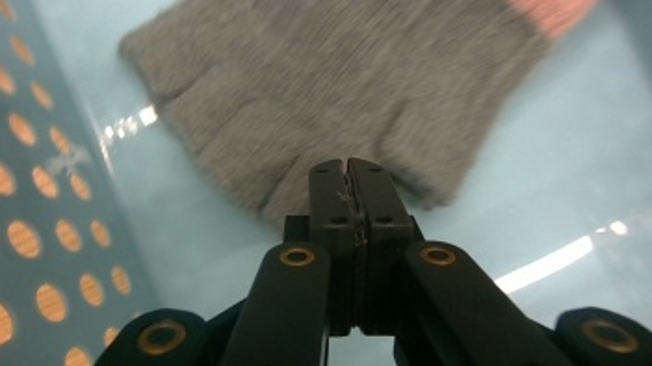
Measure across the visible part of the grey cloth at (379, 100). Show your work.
Real size ≈ 12.4 cm
Edges: (155, 100), (502, 100)
Size in pixels = 502 - 155 = 347 px
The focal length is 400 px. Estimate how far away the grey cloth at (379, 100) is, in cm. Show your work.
Distance = focal length * real size / size in pixels = 400 * 12.4 / 347 = 14.3 cm
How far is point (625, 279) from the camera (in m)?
0.150
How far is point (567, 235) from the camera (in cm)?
15.0
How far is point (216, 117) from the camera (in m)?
0.140
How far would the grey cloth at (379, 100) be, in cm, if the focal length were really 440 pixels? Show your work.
Distance = focal length * real size / size in pixels = 440 * 12.4 / 347 = 15.7 cm
